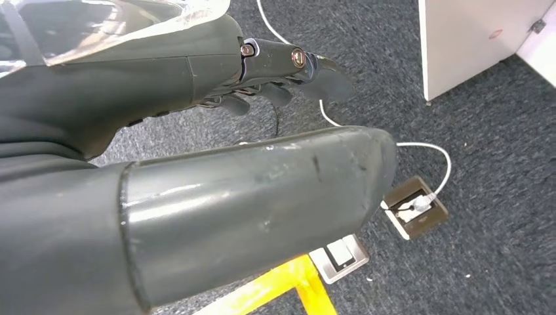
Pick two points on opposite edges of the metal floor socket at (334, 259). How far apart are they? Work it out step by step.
True size ≈ 11.9 cm
Endpoints: (318, 269), (361, 244)
Size in the image = √((361 - 318)² + (269 - 244)²) = 50 px
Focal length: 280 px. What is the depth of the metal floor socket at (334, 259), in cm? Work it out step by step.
Depth = focal length · true size / size in the image = 280 · 11.9 / 50 = 66.6 cm
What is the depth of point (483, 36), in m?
0.605
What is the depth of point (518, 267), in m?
0.591
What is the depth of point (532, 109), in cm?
70.3
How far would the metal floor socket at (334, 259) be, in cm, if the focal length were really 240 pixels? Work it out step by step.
Depth = focal length · true size / size in the image = 240 · 11.9 / 50 = 57.1 cm
